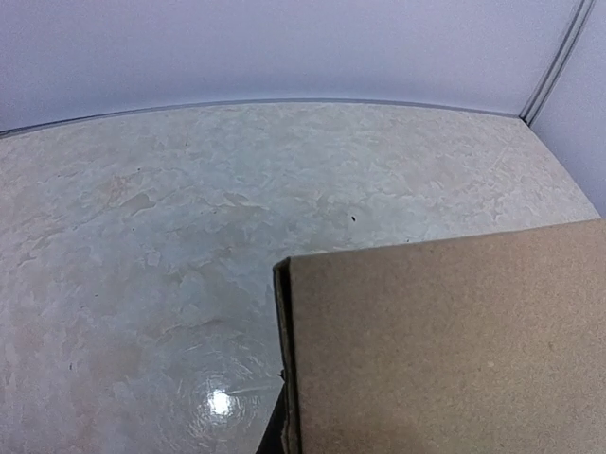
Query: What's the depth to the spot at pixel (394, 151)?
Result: 46.5 cm
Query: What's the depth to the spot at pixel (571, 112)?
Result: 56.4 cm
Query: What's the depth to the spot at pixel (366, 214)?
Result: 38.0 cm
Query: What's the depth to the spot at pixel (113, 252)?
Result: 30.1 cm
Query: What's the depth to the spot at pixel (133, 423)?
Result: 20.9 cm
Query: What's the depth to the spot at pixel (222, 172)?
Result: 38.9 cm
